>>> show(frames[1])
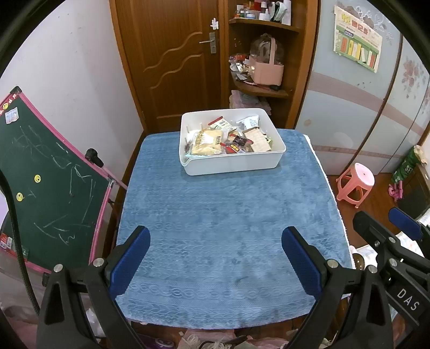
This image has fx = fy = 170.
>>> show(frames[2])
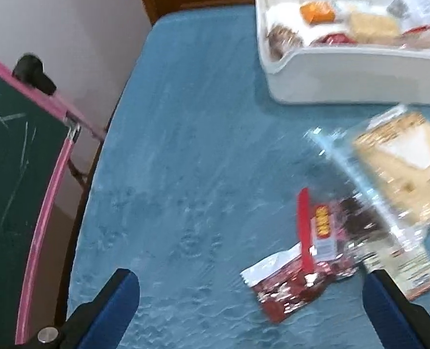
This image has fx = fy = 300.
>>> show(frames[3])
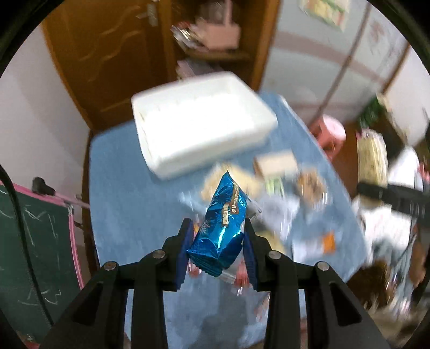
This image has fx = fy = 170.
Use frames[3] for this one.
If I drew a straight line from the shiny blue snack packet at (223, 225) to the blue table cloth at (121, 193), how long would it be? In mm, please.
About 363 mm, straight-line.
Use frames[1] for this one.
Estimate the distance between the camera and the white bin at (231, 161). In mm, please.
Somewhere near 457 mm.
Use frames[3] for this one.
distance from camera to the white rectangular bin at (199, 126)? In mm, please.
Somewhere near 468 mm.
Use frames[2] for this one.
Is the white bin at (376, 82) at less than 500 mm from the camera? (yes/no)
Yes
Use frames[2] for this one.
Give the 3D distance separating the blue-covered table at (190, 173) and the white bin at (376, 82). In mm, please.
I'd say 212 mm.
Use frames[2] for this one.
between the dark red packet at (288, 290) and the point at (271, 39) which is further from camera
It's the point at (271, 39).
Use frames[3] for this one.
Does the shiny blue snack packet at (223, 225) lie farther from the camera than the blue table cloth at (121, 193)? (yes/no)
No
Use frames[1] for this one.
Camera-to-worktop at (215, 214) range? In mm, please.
I'd estimate 429 mm.
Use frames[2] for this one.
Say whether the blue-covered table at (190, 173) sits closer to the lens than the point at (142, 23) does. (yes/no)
Yes
